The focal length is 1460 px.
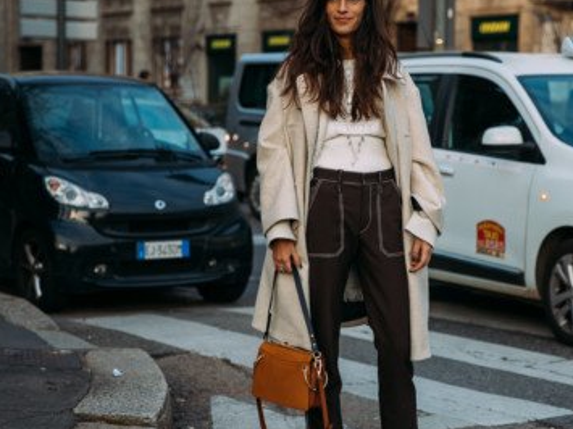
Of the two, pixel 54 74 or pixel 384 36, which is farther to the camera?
pixel 54 74

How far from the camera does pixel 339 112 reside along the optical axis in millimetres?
5095

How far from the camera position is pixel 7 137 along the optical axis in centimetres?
1065

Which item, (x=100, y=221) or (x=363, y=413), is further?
(x=100, y=221)

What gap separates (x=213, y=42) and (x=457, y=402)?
3972cm

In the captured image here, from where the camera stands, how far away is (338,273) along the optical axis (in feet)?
16.7

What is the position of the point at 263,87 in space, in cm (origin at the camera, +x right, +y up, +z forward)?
(-31, 174, 2009)

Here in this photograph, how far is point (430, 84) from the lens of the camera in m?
10.5

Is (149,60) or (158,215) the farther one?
(149,60)

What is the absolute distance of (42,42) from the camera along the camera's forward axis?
2193 inches

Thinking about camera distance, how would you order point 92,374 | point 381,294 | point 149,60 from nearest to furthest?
point 381,294, point 92,374, point 149,60

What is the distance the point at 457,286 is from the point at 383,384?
5265 mm

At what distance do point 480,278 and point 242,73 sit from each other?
11.0m

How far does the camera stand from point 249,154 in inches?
781

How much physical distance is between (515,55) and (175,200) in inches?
102

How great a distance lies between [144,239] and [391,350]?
17.1ft

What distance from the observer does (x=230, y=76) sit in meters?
45.9

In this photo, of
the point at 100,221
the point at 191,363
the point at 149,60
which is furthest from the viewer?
the point at 149,60

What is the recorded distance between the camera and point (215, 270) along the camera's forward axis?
1050cm

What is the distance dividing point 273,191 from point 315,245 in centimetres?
24

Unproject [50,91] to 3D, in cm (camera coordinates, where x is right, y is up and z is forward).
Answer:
(-179, 94, 1123)

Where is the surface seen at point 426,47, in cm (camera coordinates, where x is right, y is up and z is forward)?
(207, 246, 2140)

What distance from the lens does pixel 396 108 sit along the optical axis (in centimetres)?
512
